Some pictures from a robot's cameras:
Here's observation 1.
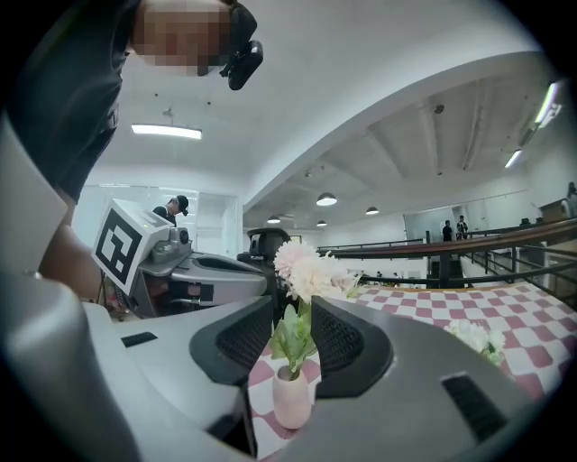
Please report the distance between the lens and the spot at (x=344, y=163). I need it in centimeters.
353 cm

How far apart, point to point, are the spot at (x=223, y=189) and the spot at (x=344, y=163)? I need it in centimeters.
345 cm

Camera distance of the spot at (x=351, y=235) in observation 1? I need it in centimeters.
610 cm

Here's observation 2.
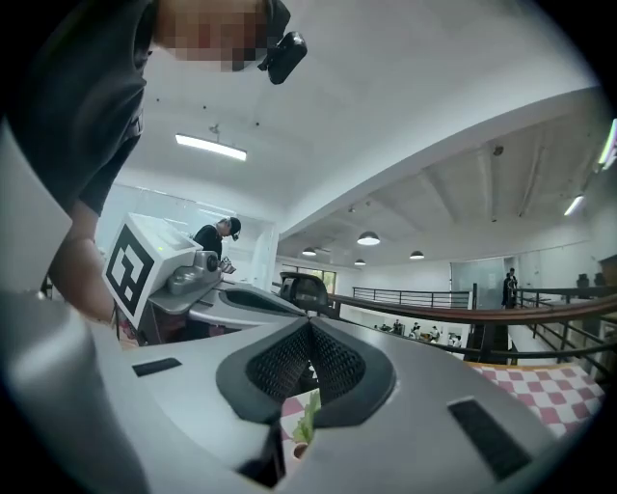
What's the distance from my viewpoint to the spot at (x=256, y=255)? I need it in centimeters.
389 cm

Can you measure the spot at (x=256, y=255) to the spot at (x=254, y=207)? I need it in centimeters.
134 cm

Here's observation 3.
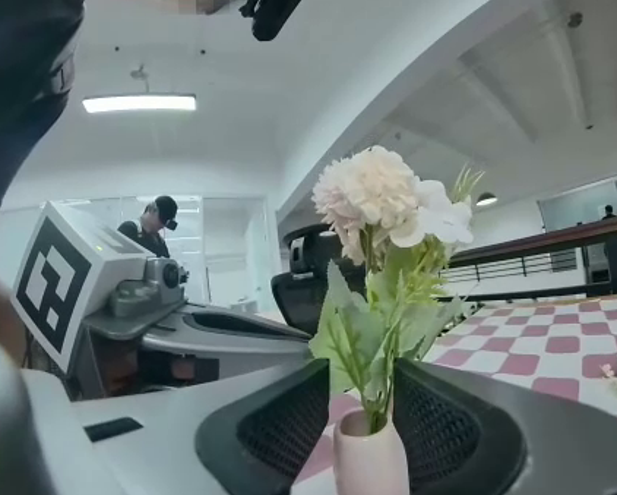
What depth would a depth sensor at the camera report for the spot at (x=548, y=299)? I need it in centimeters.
53 cm

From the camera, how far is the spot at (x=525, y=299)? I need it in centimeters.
62 cm

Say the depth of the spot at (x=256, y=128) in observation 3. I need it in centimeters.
340 cm

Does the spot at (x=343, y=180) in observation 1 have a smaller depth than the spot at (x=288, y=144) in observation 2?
No

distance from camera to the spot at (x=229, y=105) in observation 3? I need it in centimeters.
295 cm

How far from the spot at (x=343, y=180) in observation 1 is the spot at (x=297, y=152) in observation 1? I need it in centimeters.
331 cm

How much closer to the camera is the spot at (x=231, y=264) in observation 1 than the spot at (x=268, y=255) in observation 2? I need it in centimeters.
335 cm

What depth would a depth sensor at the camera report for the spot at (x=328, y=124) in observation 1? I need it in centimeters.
125 cm

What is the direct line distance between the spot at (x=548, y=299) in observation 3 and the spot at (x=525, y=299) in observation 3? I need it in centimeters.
10 cm

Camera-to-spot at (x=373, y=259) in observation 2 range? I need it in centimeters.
627 cm

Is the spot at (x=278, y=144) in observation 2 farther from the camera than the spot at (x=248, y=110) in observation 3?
No

